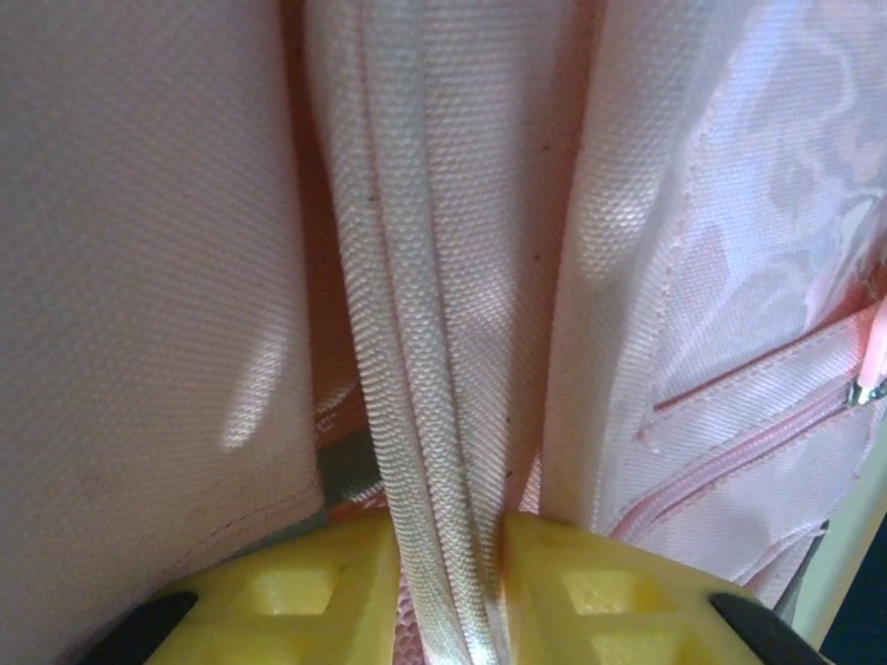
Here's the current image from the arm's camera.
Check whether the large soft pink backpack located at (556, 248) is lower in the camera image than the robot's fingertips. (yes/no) No.
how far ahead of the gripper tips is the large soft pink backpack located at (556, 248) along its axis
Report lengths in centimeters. 1
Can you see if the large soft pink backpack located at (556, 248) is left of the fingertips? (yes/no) No.
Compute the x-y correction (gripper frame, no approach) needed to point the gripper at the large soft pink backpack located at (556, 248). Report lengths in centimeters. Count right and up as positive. [2, 5]
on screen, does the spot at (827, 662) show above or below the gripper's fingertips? Below.
